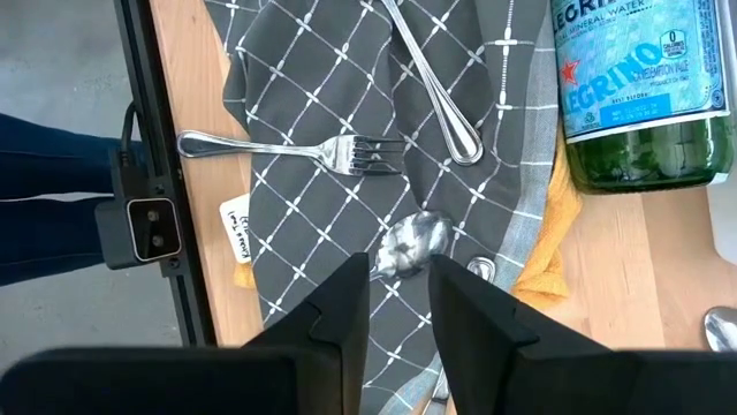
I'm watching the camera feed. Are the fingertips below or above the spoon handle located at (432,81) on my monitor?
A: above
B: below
B: below
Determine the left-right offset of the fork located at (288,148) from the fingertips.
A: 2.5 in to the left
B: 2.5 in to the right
A: 2.5 in to the left
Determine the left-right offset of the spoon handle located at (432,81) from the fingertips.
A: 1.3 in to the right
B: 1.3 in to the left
A: 1.3 in to the right
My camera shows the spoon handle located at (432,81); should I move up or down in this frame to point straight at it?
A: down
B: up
B: up
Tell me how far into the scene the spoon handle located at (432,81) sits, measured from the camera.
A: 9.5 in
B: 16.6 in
A: 9.5 in
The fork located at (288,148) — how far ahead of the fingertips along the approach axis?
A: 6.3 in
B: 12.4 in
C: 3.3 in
A: 6.3 in
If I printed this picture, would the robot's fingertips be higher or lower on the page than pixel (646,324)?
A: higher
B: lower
A: higher
